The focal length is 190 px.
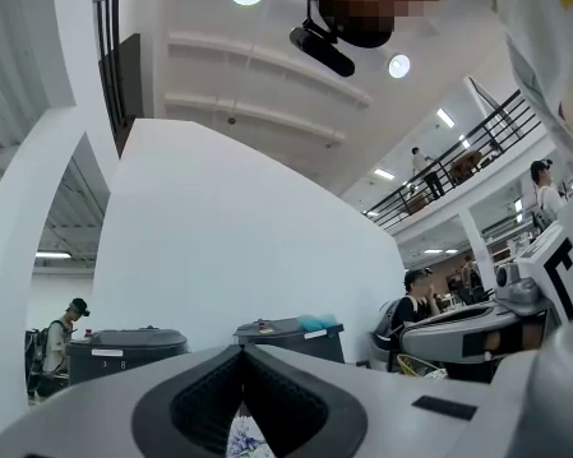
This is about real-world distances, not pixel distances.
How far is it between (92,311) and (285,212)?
7.067 ft

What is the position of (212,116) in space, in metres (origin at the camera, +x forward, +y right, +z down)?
(4.821, -1.928, -3.229)

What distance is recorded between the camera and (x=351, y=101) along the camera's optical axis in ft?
19.03

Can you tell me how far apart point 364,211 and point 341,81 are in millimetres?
4641

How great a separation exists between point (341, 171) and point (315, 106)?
258.3 cm

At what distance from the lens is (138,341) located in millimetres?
563

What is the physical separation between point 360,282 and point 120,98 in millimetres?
3854

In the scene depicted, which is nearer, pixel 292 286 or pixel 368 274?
pixel 292 286

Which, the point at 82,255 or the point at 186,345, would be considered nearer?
the point at 186,345

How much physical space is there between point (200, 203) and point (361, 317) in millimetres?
2273

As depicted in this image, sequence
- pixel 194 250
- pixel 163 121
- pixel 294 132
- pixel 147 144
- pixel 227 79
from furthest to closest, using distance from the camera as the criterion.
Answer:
pixel 294 132, pixel 227 79, pixel 163 121, pixel 147 144, pixel 194 250

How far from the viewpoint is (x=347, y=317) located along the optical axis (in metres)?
2.11

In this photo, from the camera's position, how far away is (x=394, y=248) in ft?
10.56

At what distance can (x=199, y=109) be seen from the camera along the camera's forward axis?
177.20 inches

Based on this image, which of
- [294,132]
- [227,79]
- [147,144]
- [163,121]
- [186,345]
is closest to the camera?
[186,345]

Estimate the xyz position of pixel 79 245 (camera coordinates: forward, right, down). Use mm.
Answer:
(2027, -3327, 184)

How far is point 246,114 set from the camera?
5.07m

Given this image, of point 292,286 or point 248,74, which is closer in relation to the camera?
point 292,286

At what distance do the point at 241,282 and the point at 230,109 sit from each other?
5.08m

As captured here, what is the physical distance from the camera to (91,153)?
38.49 inches

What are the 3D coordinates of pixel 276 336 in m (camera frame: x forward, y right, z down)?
(0.815, -0.031, 0.494)

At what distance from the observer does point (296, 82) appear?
4.86m

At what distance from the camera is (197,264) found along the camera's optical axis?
152.5 centimetres
